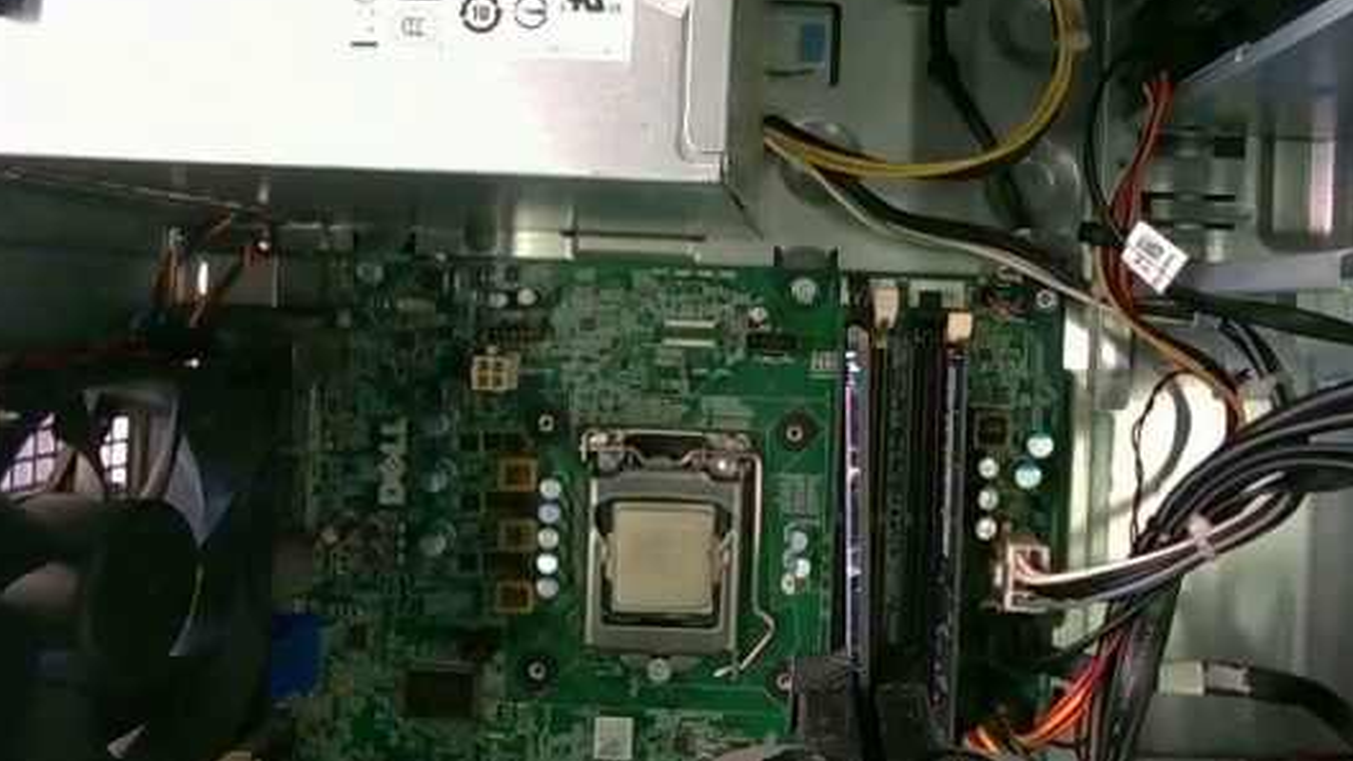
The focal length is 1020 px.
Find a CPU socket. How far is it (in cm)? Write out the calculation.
Location: (670, 493)
Edges: (672, 434), (672, 659)
Span in the image = 659 - 434 = 225 px
Physical span ≈ 6.7 cm
Distance = focal length · physical span / span in the image = 1020 · 6.7 / 225 = 30.4 cm
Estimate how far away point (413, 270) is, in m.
0.307
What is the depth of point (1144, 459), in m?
0.317
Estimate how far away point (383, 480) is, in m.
0.306
